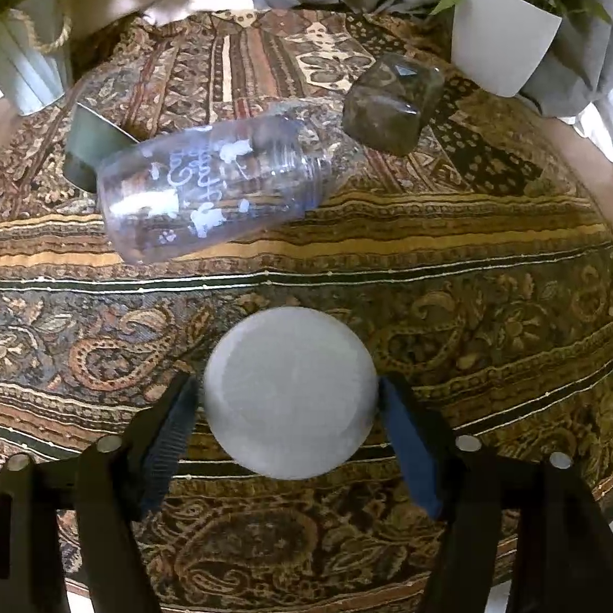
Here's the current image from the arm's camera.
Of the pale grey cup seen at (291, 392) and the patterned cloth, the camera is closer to the pale grey cup.
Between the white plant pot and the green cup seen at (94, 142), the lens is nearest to the green cup.
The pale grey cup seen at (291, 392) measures 0.06 meters across.
